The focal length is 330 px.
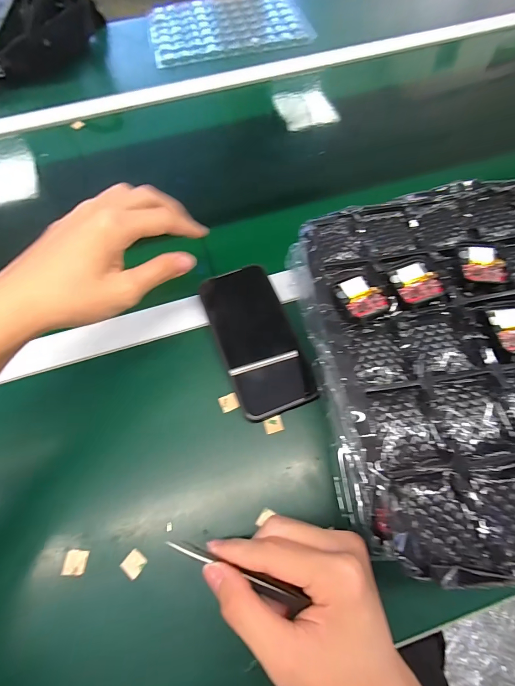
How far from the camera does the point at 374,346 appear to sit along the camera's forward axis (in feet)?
0.815

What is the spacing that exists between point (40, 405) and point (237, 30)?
769 millimetres

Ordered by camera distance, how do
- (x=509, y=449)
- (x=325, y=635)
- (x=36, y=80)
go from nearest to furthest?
(x=325, y=635), (x=509, y=449), (x=36, y=80)

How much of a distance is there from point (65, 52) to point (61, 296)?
27.10 inches

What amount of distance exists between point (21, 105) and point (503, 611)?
4.876 feet

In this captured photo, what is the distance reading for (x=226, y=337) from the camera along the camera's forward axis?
0.329 m

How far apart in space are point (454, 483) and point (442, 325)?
11.5 centimetres

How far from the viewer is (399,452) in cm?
21.3

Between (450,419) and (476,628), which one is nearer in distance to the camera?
(450,419)

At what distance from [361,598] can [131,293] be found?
0.814 ft

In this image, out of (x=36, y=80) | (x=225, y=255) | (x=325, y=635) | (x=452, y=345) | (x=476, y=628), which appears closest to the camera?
(x=325, y=635)

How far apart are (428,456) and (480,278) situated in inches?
5.88

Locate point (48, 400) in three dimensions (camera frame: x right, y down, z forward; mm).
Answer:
(-201, 55, 317)

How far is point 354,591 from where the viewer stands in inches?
7.33

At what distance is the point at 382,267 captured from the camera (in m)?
0.275

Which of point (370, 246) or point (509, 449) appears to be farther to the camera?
point (370, 246)

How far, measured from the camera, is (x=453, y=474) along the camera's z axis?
20.6cm

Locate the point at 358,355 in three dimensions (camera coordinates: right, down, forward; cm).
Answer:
(7.5, 1.0, 24.6)

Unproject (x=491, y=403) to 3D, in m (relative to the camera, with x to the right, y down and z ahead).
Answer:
(0.162, 0.042, 0.228)

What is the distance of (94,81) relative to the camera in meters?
0.688

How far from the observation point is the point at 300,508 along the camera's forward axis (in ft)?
0.909

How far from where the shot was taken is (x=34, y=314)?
0.215m

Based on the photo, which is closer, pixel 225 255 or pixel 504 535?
pixel 504 535
